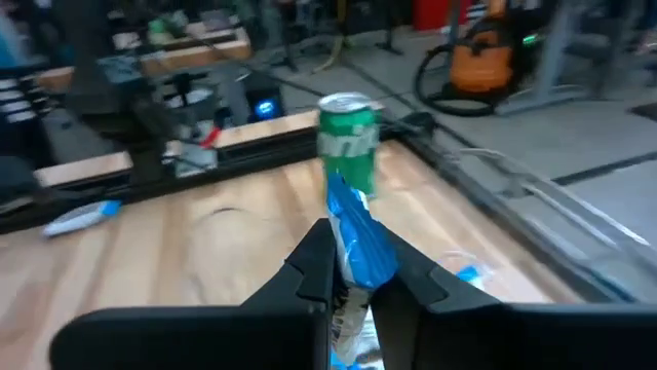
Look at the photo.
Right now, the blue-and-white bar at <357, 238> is 1 in from the gripper tips.
